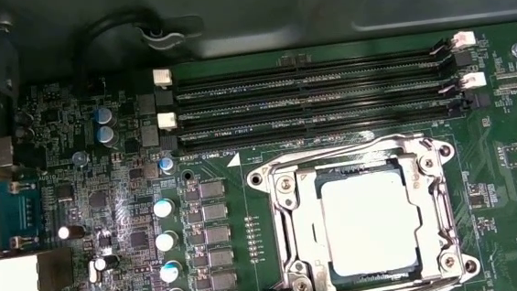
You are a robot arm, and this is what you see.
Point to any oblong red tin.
I can't tell, because I don't see any oblong red tin.
Give a pixel on a socket, and its distance along the optical axis in inches.
(266, 181), 6.8in
Find the green board. Give the pixel, then the depth in inches.
(98, 199), 6.7in
Where in the image do you see a chip, and how far from the camera (in inches)?
(369, 224), 6.5in
